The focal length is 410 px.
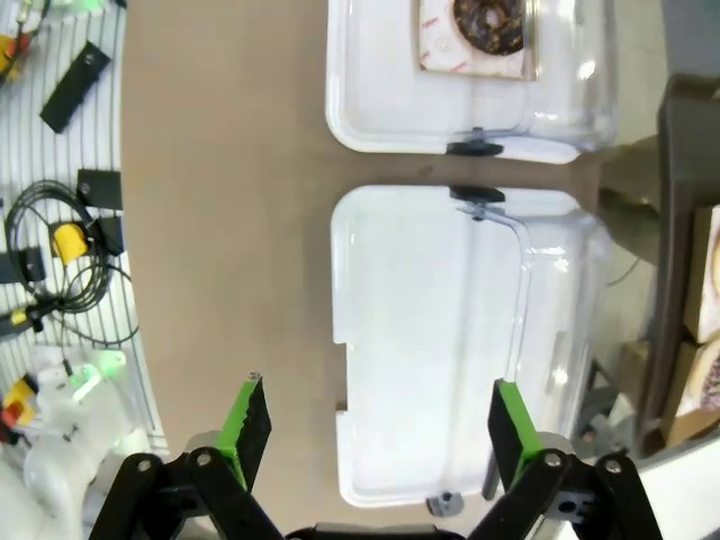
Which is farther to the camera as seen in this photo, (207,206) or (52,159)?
(52,159)

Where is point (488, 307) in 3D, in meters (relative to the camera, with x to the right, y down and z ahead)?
(0.159, 0.035, 0.491)

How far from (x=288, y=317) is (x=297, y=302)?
0.023m

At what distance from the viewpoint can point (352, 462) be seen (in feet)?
1.743

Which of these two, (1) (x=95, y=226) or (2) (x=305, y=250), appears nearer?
(2) (x=305, y=250)

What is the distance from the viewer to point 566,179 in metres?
0.443

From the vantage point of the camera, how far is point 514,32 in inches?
14.74

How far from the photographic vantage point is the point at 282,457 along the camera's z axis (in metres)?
0.541

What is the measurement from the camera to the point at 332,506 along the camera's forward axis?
57.9 cm

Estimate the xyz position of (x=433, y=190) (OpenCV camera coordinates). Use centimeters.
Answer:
(7.7, -9.5, 42.3)

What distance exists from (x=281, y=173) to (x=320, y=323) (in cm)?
18.1

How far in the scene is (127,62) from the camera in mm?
373

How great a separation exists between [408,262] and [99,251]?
1.561 feet

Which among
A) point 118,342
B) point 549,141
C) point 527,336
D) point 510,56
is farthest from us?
point 118,342

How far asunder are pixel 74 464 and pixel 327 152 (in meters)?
0.568

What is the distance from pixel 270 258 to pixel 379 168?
159mm

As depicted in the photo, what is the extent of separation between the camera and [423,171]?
17.40 inches

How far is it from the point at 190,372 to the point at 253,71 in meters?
0.376

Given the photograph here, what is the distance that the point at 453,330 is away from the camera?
1.619 ft

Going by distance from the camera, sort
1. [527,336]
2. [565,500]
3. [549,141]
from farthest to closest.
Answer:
[527,336]
[549,141]
[565,500]

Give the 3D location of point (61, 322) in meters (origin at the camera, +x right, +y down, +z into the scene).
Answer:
(-0.541, 0.077, 0.593)

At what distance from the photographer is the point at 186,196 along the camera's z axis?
42.8 cm

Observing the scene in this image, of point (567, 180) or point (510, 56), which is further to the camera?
point (567, 180)
